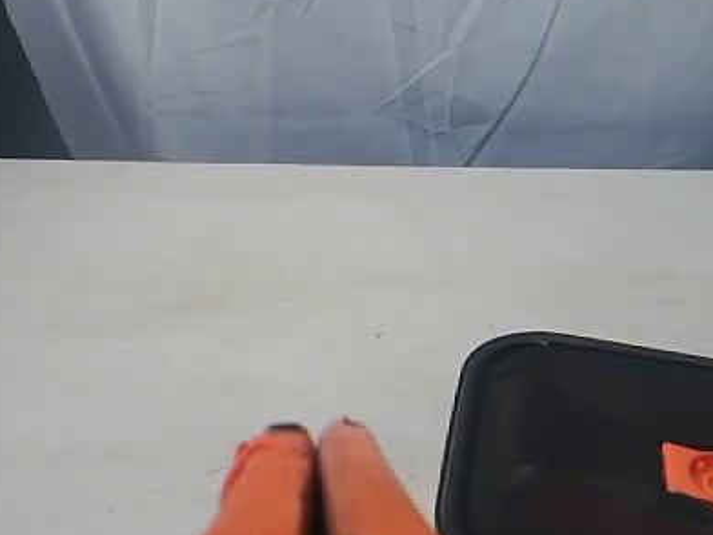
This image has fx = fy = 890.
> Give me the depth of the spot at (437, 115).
78.2 cm
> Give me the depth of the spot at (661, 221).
64.1 cm
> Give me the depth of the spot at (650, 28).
75.4 cm
